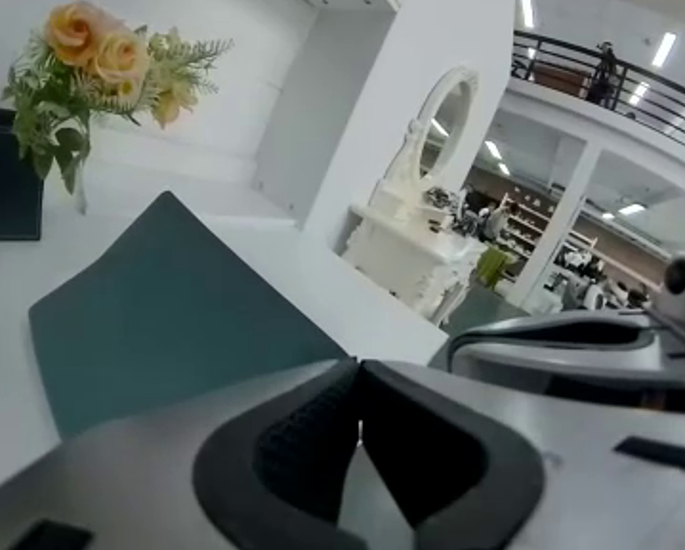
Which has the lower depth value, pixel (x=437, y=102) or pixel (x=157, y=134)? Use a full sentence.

Comparing pixel (x=437, y=102) with pixel (x=157, y=134), the nearer to the camera is pixel (x=157, y=134).

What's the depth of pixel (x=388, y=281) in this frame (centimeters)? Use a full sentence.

The camera is separated from pixel (x=388, y=281) by 115.9 centimetres.

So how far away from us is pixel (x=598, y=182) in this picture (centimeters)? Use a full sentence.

The range from the camera to pixel (x=598, y=182) is 348.7 centimetres.

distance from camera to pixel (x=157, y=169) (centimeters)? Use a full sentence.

The distance between the lens and pixel (x=157, y=169) is 52.1 centimetres.

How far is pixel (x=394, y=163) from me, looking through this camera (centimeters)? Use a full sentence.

The camera is separated from pixel (x=394, y=163) by 121.7 centimetres.

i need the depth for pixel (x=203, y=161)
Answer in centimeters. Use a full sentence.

Pixel (x=203, y=161) appears at a camera distance of 58.8 centimetres.

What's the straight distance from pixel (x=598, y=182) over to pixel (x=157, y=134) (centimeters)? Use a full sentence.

distance from pixel (x=598, y=182) to pixel (x=157, y=134) is roughly 549.3 centimetres

